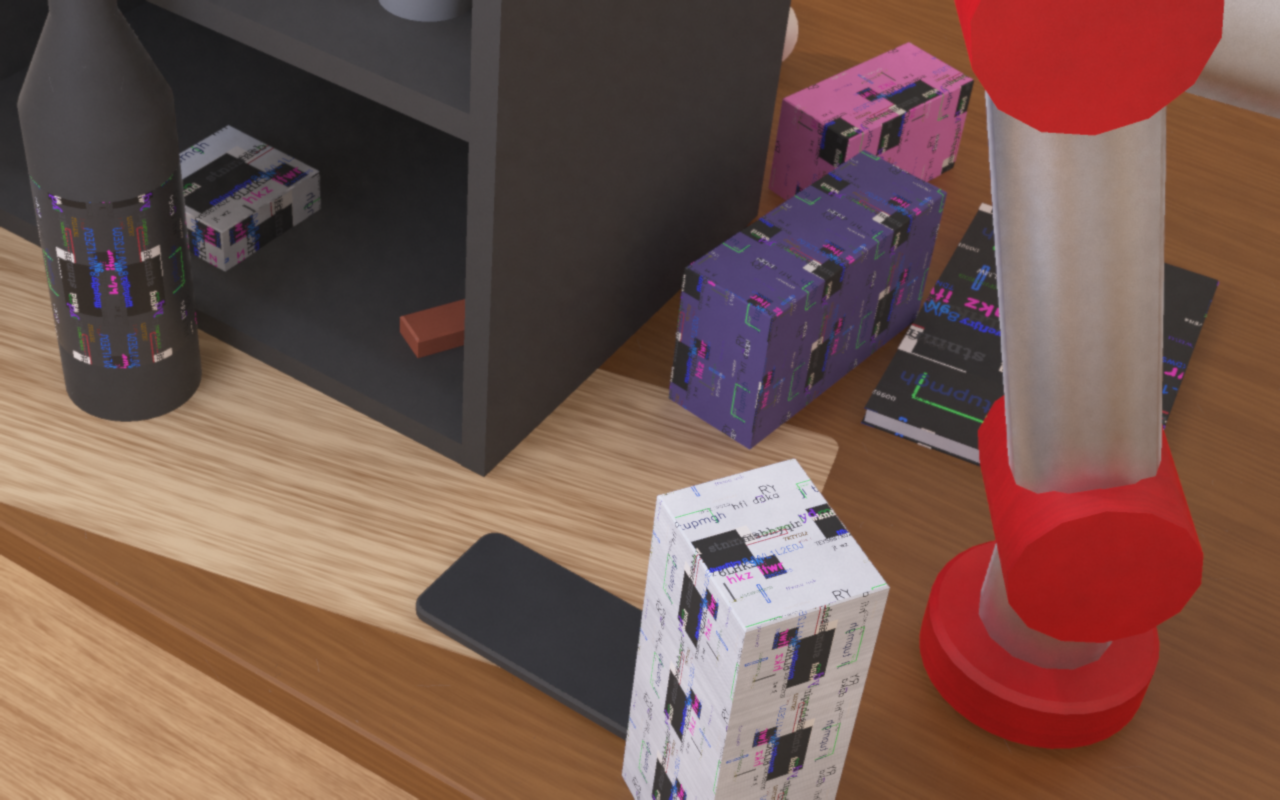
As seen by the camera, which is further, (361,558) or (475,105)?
(361,558)

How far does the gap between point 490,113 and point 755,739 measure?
315 millimetres

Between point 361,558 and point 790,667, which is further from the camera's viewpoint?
point 361,558

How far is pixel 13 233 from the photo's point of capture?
112.4cm

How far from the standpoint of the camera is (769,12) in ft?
3.53

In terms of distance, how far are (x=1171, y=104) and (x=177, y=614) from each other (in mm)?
842

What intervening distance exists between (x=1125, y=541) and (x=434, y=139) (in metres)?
0.59

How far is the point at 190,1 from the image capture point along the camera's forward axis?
91.5 cm

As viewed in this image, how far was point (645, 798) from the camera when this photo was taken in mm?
834

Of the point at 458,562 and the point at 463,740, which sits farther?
the point at 458,562

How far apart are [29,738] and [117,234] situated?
1176 mm

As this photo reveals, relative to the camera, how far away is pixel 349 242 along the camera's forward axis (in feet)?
3.67

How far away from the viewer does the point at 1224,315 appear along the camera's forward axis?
1.17 meters

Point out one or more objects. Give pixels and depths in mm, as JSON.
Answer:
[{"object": "phone", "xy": [540, 626], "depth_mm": 911}]

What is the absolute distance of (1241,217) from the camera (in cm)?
125.2

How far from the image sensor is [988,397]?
1067 mm

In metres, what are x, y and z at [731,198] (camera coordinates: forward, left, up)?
(1.149, -0.058, 0.128)

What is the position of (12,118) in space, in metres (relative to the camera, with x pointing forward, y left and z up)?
(1.189, 0.413, 0.185)
